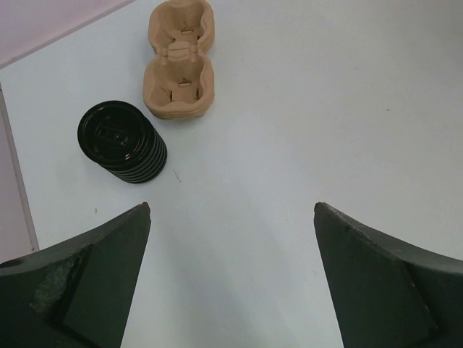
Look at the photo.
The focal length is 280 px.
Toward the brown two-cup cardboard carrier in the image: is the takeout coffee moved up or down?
up
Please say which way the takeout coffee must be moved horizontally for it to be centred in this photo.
right
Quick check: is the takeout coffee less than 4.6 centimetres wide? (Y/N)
N
